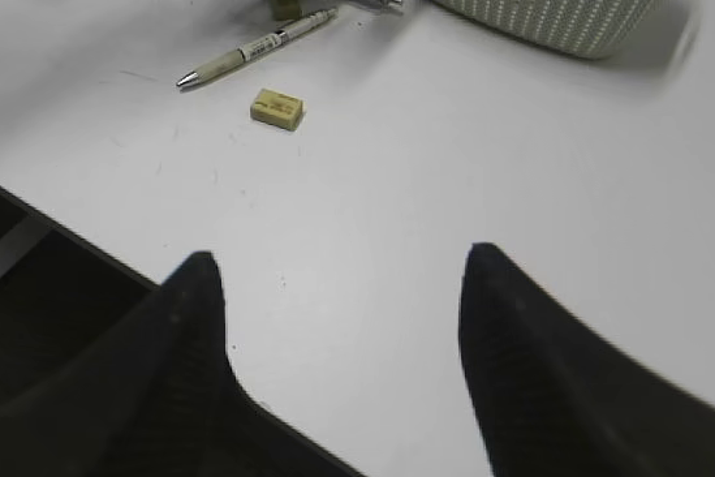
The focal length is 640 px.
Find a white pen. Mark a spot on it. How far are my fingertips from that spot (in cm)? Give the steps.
Where the fingertips would meet: pixel (345, 297), depth ≈ 12.1 cm
White pen: pixel (268, 43), depth ≈ 48.6 cm
Ahead = object depth - fingertip depth = 48.6 - 12.1 = 36.5 cm
Right of the fingertips ≈ -6.2 cm
Down from the fingertips ≈ -11.6 cm
Distance = √(ahead² + right² + down²) = √(36.5² + (-6.2)² + (-11.6)²) = 38.8 cm
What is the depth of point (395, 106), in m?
0.461
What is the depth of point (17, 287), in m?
1.107
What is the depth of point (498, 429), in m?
0.101
